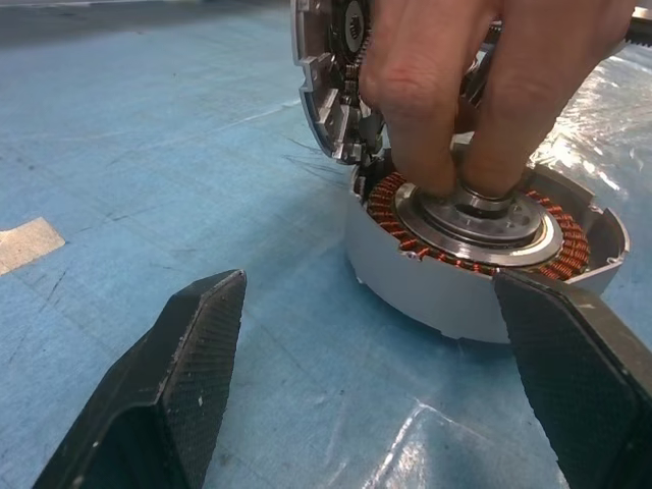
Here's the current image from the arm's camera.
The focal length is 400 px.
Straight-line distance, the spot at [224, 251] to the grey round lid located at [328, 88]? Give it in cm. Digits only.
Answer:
7
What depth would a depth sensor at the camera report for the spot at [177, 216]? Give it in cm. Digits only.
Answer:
17
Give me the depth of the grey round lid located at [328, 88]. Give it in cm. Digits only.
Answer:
12
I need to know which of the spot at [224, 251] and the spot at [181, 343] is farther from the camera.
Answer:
spot at [224, 251]
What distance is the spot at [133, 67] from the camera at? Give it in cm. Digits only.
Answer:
32
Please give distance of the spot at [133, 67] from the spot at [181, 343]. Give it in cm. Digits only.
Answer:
32
